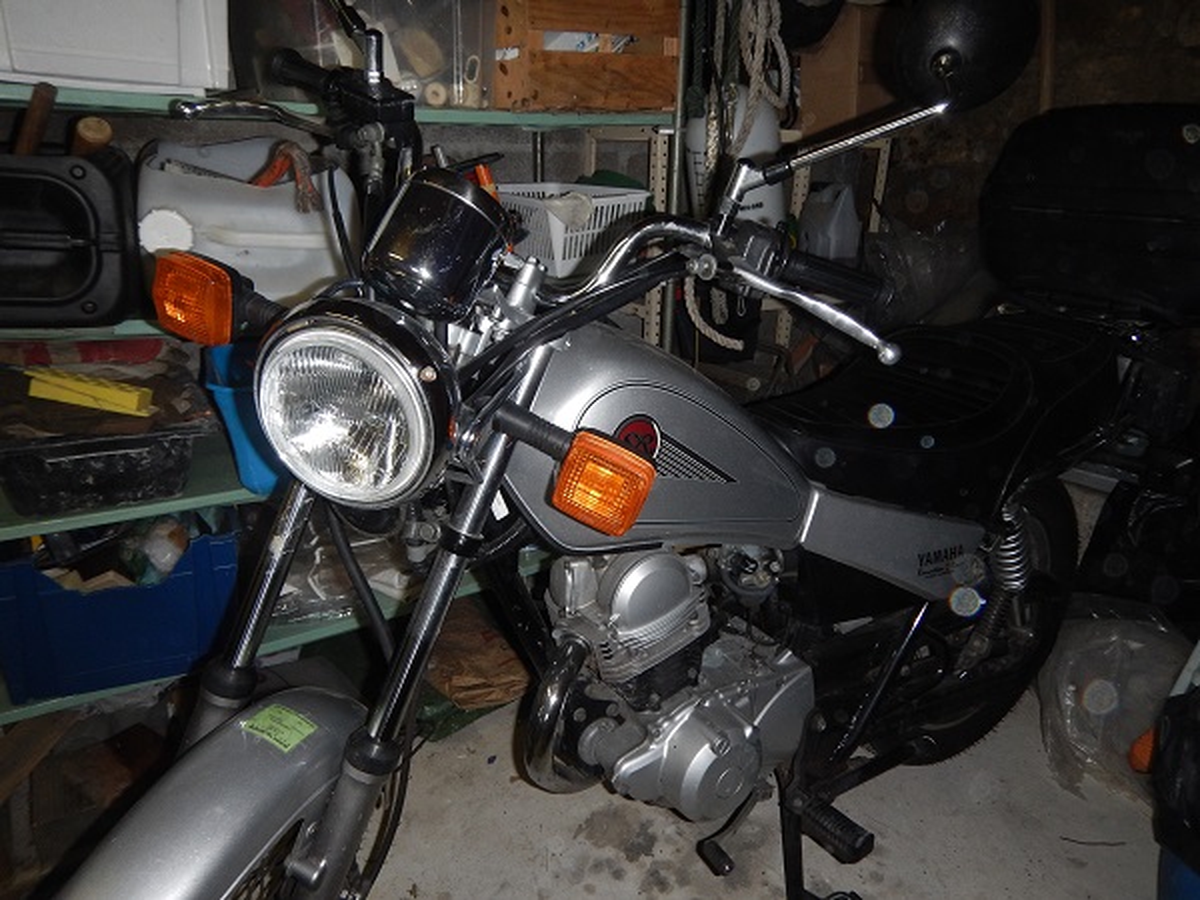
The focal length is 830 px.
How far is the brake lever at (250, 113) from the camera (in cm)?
88.5
